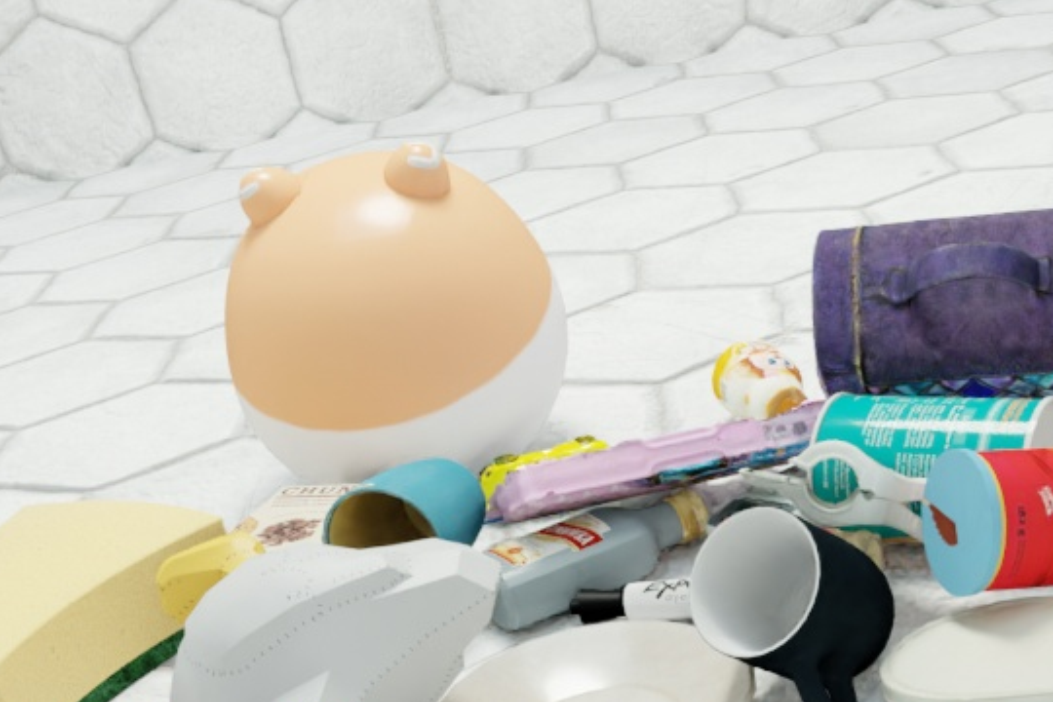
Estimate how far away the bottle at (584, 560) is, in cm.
118.9
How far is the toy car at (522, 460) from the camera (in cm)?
131.8
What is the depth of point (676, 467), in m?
1.228
